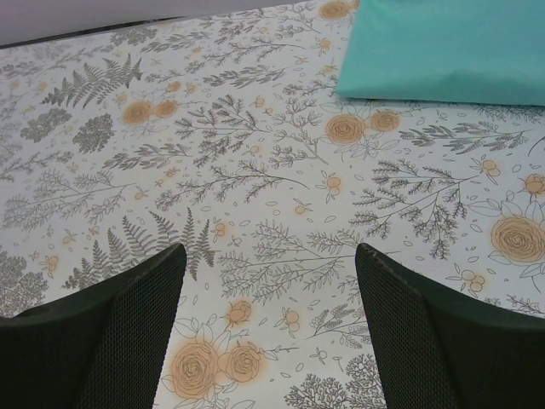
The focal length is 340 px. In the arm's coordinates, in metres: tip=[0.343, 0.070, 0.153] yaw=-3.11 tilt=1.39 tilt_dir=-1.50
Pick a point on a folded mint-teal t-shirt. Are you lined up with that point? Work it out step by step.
Folded mint-teal t-shirt: at (451, 47)
Going straight down, the gripper lands at: (306, 315)
Offset right in the picture ≈ 0.158 m
Offset up in the picture ≈ 0.244 m
Picture right, in the arm's axes = (cos(yaw), sin(yaw)) = (cos(-3.11), sin(-3.11)) = (-1.000, -0.032)
Picture up, in the arm's axes = (-sin(yaw), cos(yaw)) = (0.032, -1.000)
Move = offset right * picture right + offset up * picture up = 0.158 * (-1.000, -0.032) + 0.244 * (0.032, -1.000) = (-0.150, -0.249) m
New position = tip + move = (0.343, 0.070) + (-0.150, -0.249) = (0.193, -0.179) m
Length of the move = sqrt((-0.150)^2 + (-0.249)^2) = 0.291 m
Lined up (within 0.02 m)? 0.291 >= 0.02, so no
